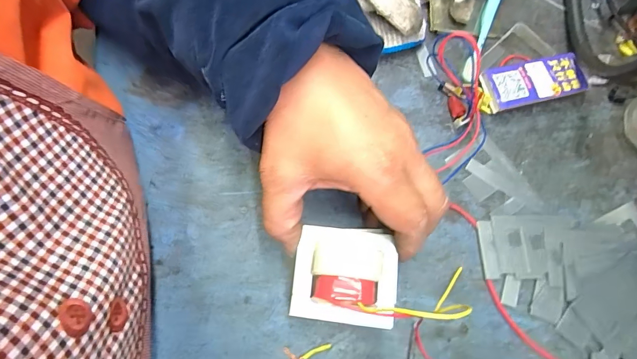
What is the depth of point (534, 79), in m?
0.32
